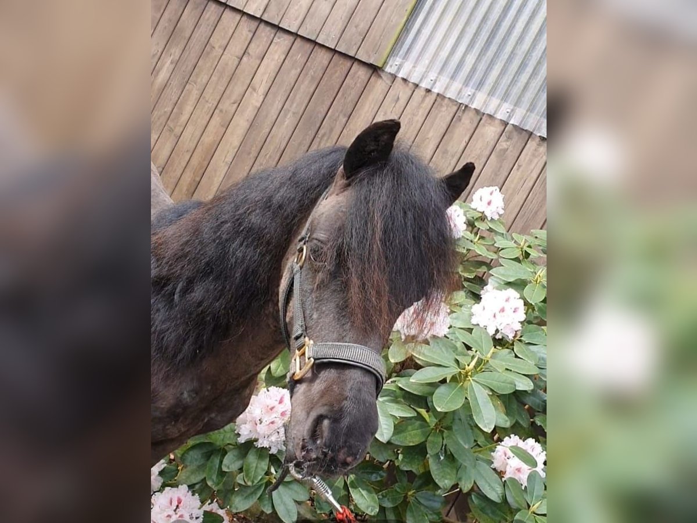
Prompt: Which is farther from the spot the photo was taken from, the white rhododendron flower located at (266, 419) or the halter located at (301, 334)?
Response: The white rhododendron flower

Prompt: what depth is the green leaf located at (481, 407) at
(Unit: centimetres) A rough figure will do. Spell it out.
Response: One hundred twenty-nine centimetres

